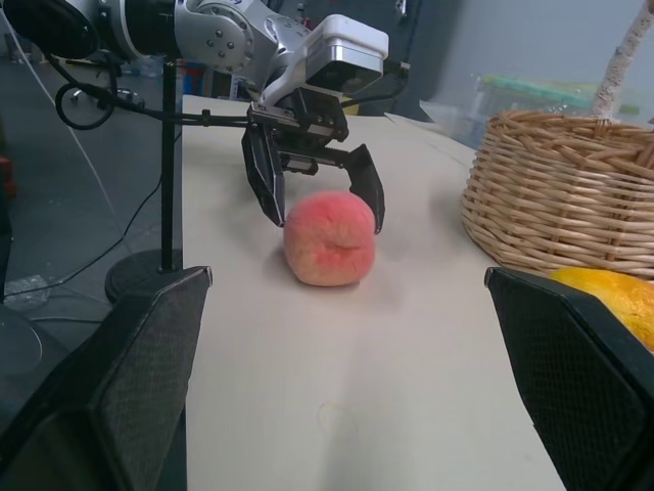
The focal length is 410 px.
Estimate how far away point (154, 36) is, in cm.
32.1
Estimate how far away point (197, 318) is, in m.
0.093
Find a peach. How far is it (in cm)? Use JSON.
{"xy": [330, 225], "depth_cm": 24.0}
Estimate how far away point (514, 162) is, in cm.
29.4
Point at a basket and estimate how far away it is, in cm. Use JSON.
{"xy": [559, 191], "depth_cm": 27.4}
